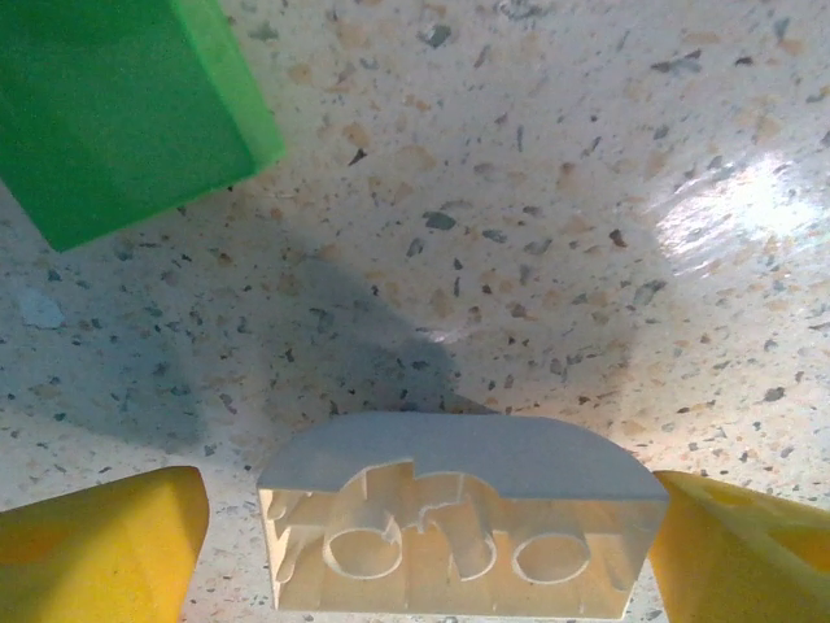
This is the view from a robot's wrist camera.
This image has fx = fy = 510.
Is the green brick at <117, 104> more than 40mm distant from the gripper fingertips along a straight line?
yes

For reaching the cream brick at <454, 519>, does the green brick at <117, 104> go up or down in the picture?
down

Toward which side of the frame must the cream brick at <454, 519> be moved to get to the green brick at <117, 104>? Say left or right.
left

